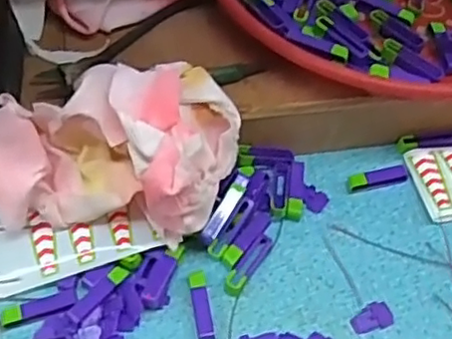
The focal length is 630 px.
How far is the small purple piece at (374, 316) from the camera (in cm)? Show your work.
Edges: (350, 323), (391, 312)
Actual size ≈ 2.8 cm
Size in pixels = √((391 − 350)² + (323 − 312)²) = 42 px
Distance = focal length × actual size ÷ size in pixels = 630 × 2.8 ÷ 42 = 42.0 cm
